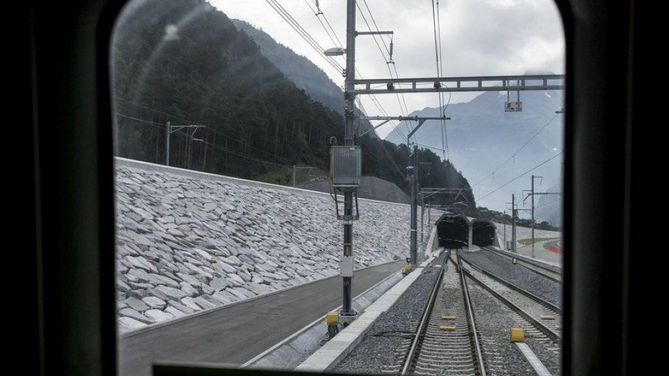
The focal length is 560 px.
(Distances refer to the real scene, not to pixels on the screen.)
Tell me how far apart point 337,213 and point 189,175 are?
1310 centimetres

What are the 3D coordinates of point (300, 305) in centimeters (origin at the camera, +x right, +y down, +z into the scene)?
(-94, 327, 1562)

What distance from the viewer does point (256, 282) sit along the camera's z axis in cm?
1931

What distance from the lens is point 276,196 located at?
3200 centimetres

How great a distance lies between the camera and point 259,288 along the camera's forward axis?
18.8 m

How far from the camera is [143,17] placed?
188ft

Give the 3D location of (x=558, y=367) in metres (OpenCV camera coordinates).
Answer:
(3.95, 3.16, 9.87)

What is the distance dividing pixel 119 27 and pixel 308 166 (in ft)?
229

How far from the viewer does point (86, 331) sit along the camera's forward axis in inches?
109

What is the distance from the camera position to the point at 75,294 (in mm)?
2729

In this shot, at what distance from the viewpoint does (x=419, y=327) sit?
1338 cm

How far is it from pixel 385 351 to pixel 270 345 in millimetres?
2304

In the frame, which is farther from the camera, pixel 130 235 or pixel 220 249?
pixel 220 249

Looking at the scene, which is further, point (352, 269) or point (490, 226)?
point (490, 226)

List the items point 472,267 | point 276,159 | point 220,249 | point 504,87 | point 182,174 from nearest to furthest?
point 504,87 → point 220,249 → point 182,174 → point 472,267 → point 276,159

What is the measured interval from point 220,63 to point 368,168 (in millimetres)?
24998

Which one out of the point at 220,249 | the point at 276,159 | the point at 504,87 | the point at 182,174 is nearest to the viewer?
the point at 504,87

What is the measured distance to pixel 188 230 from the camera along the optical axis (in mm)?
20391

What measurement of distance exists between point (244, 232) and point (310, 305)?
930 cm

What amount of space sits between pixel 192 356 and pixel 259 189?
21.7 m

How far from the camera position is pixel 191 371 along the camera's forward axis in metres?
2.45

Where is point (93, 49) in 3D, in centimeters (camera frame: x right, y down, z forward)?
(-124, -71, 287)

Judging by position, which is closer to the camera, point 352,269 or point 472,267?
point 352,269
